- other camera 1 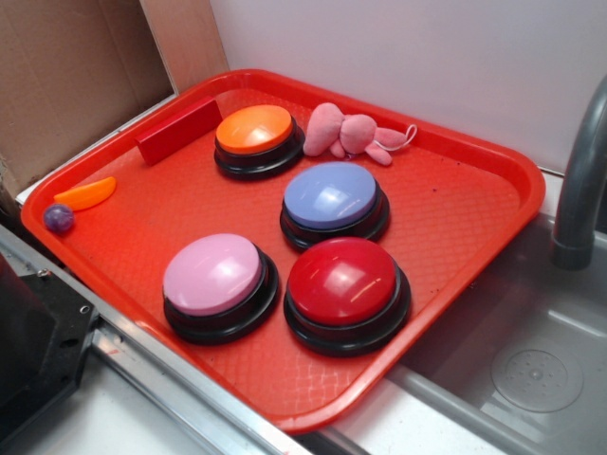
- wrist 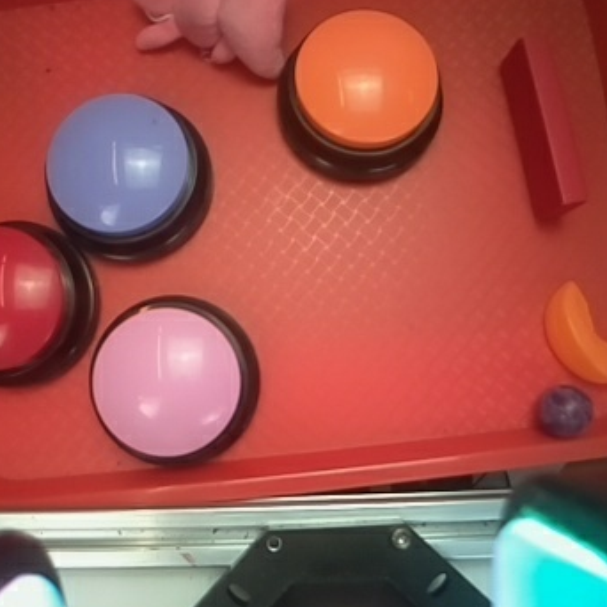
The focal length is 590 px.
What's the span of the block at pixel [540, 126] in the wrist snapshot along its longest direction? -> Maybe 4 inches.
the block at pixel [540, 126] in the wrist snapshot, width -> About 1 inch across.
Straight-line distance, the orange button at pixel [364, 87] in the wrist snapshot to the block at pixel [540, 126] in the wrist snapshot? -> About 4 inches, straight-line.
